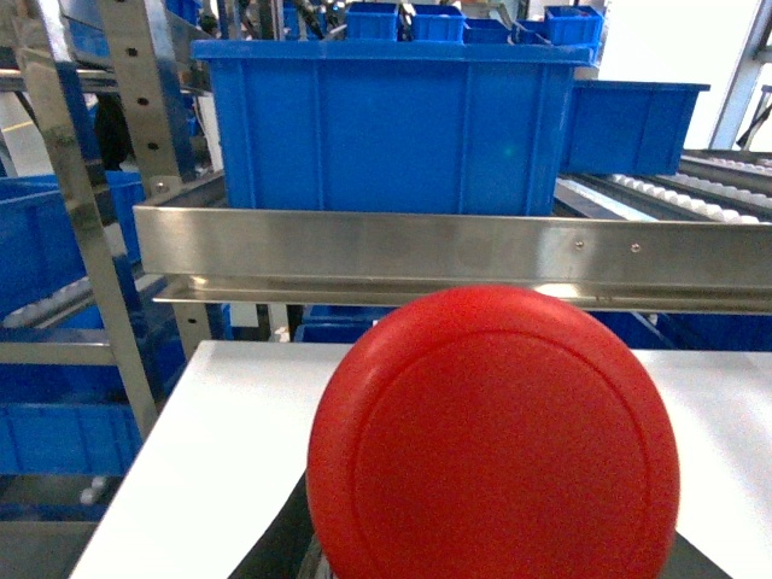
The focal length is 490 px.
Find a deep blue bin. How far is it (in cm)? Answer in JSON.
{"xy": [408, 127], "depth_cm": 44.1}
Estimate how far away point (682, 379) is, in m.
0.551
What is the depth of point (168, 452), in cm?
44.3
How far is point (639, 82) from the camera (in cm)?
90.0
